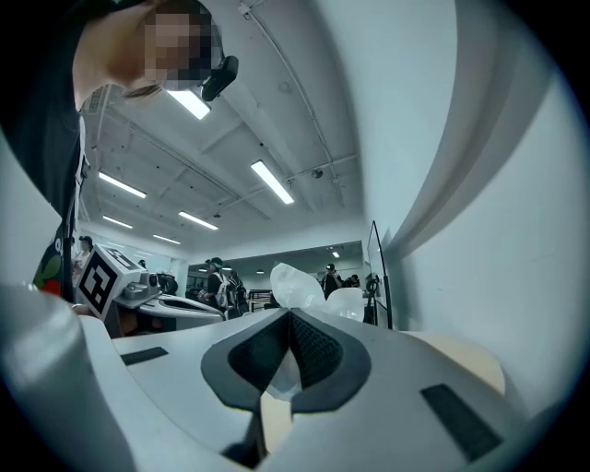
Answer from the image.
How far back from the lens is pixel (185, 252)?
Answer:
~5.66 meters
How far back from the lens is pixel (257, 177)?
Answer:
~3.06 meters
How far back from the lens is pixel (217, 149)?
Answer:
~2.23 meters
How far back from the lens is pixel (276, 115)?
Answer:
~1.68 meters
